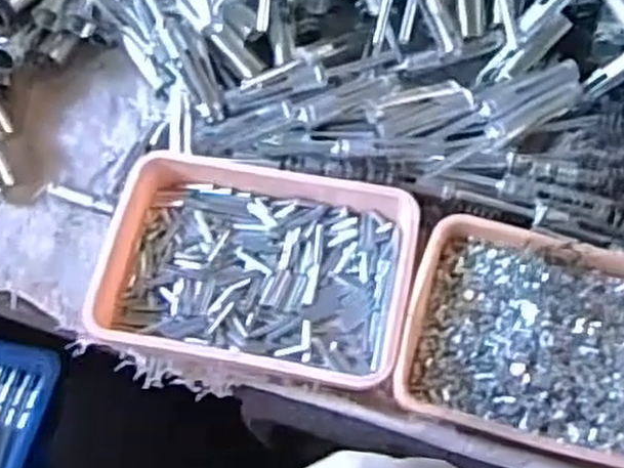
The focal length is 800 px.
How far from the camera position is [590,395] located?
490 mm

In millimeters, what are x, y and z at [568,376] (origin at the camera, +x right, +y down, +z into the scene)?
(161, 90, 497)

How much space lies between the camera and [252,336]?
52.8 centimetres

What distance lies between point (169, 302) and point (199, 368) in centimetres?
4.8

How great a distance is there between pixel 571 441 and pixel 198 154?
0.325 meters

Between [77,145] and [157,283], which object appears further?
[77,145]

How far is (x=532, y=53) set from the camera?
1.950ft

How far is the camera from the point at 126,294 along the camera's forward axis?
540mm

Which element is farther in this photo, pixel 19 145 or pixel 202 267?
pixel 19 145

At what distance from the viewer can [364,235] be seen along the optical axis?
1.824ft

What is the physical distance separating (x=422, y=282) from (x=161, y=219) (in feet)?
0.618

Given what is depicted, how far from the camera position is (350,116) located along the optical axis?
584 mm

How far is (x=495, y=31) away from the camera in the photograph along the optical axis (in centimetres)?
61.0

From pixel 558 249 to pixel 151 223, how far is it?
277 mm

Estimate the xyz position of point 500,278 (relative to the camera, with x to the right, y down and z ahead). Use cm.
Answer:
(12.5, 2.9, 52.7)

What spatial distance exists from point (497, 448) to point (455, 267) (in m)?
0.119

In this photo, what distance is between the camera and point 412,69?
2.022ft

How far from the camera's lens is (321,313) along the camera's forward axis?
537 mm

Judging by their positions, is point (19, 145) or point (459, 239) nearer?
point (459, 239)

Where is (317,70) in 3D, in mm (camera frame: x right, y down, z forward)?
(4, -122, 597)

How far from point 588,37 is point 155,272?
1.207ft
